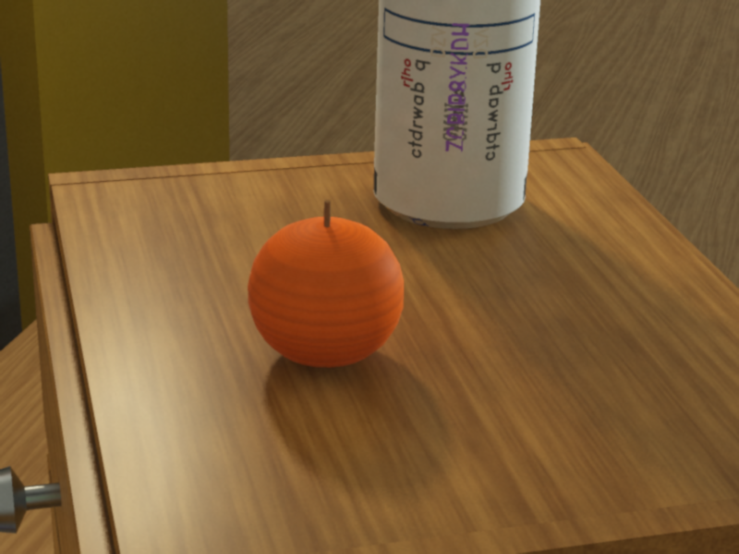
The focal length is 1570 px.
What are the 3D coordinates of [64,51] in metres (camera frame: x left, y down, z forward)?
(0.344, -0.255, 1.767)

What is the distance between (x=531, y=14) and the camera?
692 mm

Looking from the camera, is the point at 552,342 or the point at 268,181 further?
the point at 268,181

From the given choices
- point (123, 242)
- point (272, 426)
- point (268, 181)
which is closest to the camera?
point (272, 426)

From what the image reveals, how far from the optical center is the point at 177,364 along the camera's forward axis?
60.3 cm

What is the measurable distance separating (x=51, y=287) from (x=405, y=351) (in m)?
0.18

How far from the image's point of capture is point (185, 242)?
2.309ft

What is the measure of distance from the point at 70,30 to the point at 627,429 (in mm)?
1324

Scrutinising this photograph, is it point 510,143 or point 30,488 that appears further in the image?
point 510,143

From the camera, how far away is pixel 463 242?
0.71 metres

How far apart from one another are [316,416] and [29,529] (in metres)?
0.68

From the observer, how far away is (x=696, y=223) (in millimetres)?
3345

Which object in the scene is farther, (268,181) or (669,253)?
(268,181)

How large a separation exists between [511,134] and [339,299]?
6.78 inches

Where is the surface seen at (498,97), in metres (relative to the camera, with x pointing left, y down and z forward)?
(-0.057, -0.080, 0.695)

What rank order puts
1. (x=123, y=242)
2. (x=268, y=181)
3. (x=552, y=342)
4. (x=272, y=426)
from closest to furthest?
(x=272, y=426) → (x=552, y=342) → (x=123, y=242) → (x=268, y=181)

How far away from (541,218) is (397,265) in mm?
161

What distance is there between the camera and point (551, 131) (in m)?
3.83

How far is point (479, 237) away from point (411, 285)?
61mm

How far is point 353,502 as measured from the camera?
522 millimetres

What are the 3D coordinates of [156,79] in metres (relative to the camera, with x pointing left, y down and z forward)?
(0.275, -0.255, 2.025)

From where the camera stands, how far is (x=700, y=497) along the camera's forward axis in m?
0.53

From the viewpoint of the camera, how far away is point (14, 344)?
145.1 cm
